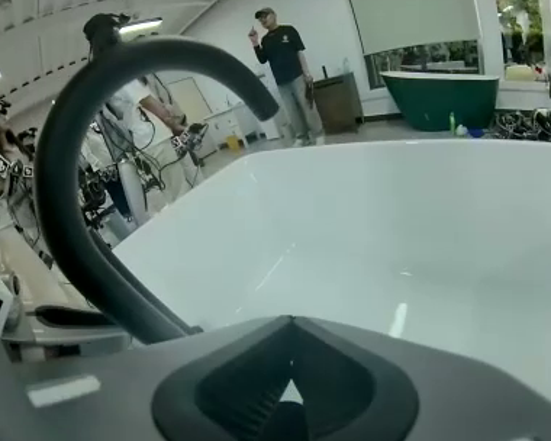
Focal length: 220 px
Can you tell how far point (203, 132) is from the camera?
about 1.30 meters

How much farther from the camera is point (413, 97) than point (125, 176)?
about 0.64 meters

Under 1 meter from the camera, point (121, 225)? Answer yes or no.
no

what's the gap in depth from point (466, 155) to point (295, 26)
about 1.99 meters

